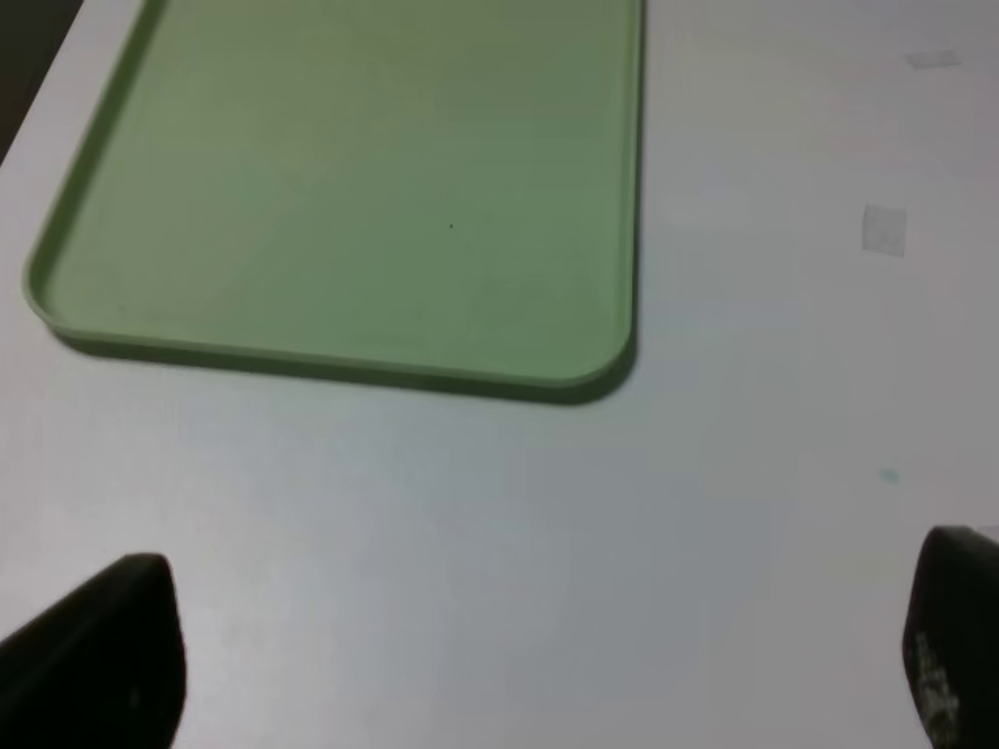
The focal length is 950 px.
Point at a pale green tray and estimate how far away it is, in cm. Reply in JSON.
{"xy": [361, 188], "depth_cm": 45.3}
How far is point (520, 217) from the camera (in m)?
0.448
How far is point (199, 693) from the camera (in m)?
0.332
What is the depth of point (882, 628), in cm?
35.9
